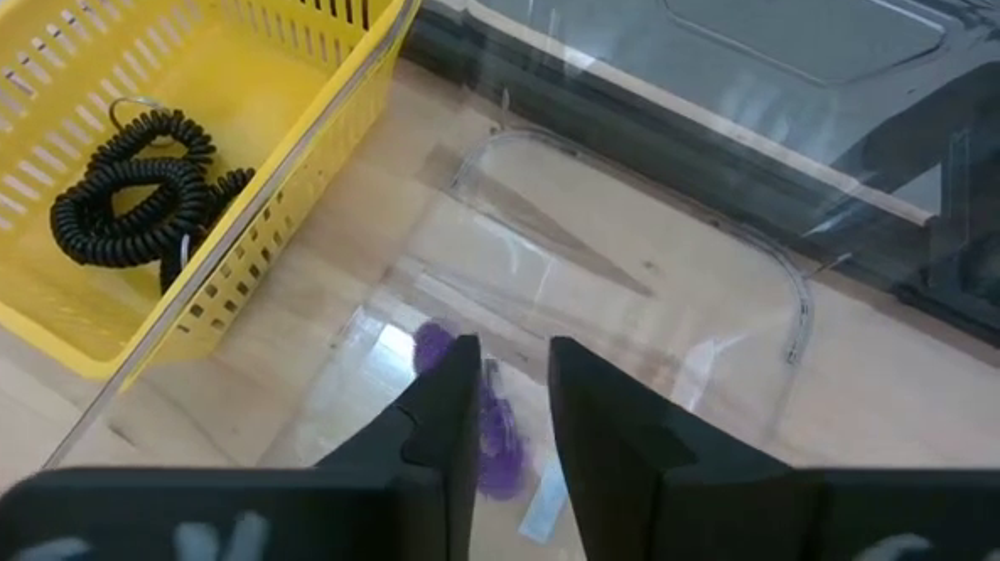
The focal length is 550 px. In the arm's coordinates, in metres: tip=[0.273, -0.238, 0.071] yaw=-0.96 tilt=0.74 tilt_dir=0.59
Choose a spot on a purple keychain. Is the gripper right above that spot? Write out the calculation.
Purple keychain: at (494, 435)
Spot straight below the gripper: (489, 405)
Gap right in the picture ≈ 0.002 m
Gap up in the picture ≈ -0.010 m
Picture right, in the arm's axes = (cos(yaw), sin(yaw)) = (cos(-0.96), sin(-0.96)) = (0.574, -0.819)
Picture up, in the arm's axes = (-sin(yaw), cos(yaw)) = (0.819, 0.574)
Move = gap right × picture right + gap up × picture up = 0.002 × (0.574, -0.819) + (-0.010) × (0.819, 0.574) = (-0.007, -0.007) m
Goal = tip + move = (0.273, -0.238) + (-0.007, -0.007) = (0.266, -0.245) m
Distance to move = √((-0.007)² + (-0.007)²) = 0.010 m
Lined up (within 0.02 m)? 0.010 < 0.02, so yes
